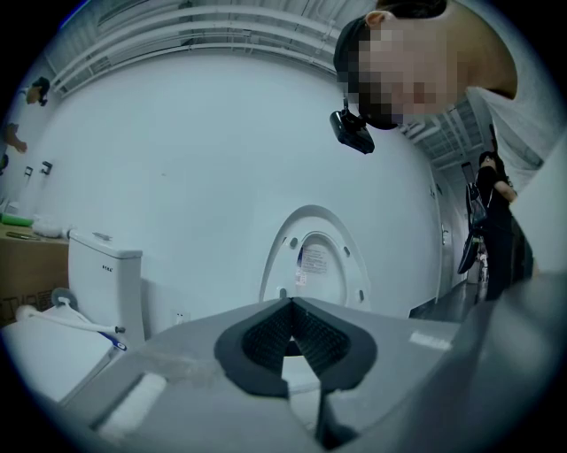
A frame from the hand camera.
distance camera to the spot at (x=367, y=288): 17.2 in.
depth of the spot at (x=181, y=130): 19.0 in.
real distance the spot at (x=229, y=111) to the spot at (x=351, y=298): 41.6 in.
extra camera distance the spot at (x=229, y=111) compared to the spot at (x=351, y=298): 6.5 in.
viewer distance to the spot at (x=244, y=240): 20.1 in.
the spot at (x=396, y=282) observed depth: 29.0 in.
